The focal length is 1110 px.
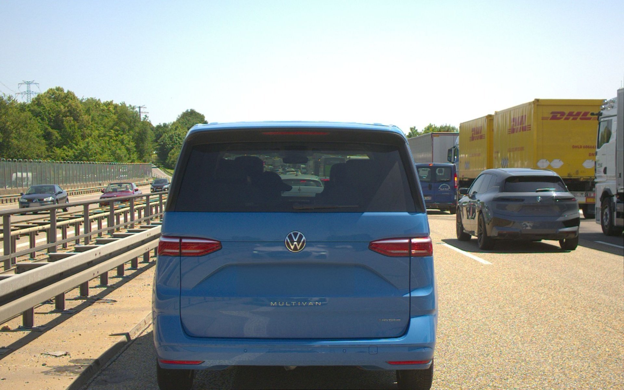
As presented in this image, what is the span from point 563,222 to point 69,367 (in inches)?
598

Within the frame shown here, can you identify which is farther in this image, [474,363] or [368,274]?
[474,363]

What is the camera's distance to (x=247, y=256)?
686cm

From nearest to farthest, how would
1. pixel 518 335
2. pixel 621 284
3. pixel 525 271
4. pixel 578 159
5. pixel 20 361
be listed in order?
pixel 20 361 < pixel 518 335 < pixel 621 284 < pixel 525 271 < pixel 578 159

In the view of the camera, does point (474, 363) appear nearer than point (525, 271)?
Yes

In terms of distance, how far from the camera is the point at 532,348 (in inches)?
392

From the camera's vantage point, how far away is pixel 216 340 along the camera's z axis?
6.92 m

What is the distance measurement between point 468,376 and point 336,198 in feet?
7.97

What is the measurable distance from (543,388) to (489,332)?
2.93 metres

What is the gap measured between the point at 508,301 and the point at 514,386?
5.66 meters

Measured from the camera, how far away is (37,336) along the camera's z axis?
9954mm

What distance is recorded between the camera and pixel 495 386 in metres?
8.15

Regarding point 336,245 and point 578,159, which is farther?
point 578,159

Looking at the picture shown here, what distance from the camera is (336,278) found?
6.91 metres

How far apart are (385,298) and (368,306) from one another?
113mm

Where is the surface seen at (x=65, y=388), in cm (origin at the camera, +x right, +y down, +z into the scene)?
(-167, 134, 759)

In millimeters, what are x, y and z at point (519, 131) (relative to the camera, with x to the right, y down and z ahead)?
(7818, -2208, 41494)

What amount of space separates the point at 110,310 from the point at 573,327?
4864 millimetres

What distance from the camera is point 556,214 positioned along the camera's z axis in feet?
72.1

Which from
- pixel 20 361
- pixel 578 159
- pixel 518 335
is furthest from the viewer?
pixel 578 159

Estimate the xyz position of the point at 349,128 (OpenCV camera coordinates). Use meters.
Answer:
(0.26, -0.42, 7.42)

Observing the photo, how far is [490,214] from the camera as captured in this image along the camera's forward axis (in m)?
23.2

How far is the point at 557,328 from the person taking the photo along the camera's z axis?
36.9ft
